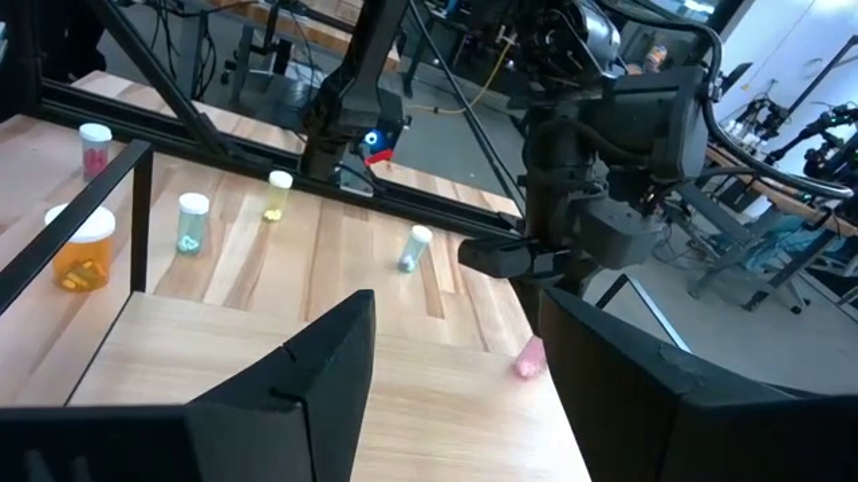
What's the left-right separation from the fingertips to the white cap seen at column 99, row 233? left: 10.9 inches
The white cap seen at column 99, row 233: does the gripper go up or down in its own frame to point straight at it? down
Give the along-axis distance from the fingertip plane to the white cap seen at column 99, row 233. about 9.4 inches
